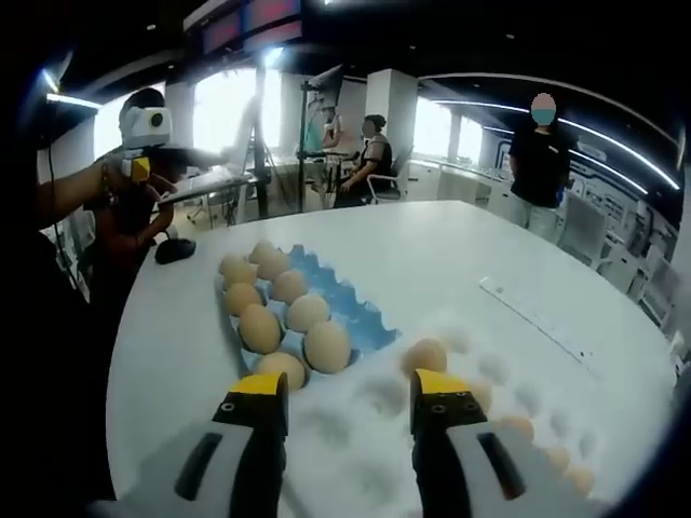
Query: How far do you reckon the white tray near (378, 394) is from the long pale strip near (534, 313)?
[A] 22 cm
[B] 31 cm
Result: [B] 31 cm
Query: Report the depth value at the long pale strip near (534, 313).
[A] 18 cm
[B] 44 cm
[C] 28 cm
[D] 11 cm
Result: [C] 28 cm
Query: Estimate the distance between the camera and the dark mouse near (173, 250).
[A] 72 cm
[B] 36 cm
Result: [B] 36 cm
Query: Given the white tray near (378, 394) and the blue egg tray near (356, 308), return the one closer to the camera.
[A] the white tray
[B] the blue egg tray
Result: [A] the white tray
Query: Compute the depth of point (325, 240) in camera coordinates.
[A] 23 cm
[B] 11 cm
[C] 46 cm
[D] 93 cm
Result: [C] 46 cm
